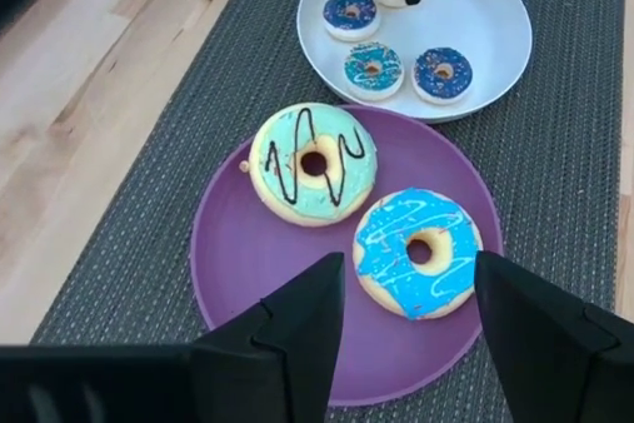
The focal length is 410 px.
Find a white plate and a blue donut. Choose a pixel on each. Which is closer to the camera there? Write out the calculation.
White plate: at (469, 18), depth ≈ 37.0 cm
Blue donut: at (442, 59), depth ≈ 32.5 cm
Depths: 32.5 < 37.0
Answer: blue donut
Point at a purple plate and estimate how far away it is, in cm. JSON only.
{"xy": [253, 249], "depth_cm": 26.7}
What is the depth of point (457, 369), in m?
0.254
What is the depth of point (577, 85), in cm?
35.0
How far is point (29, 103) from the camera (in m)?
0.310
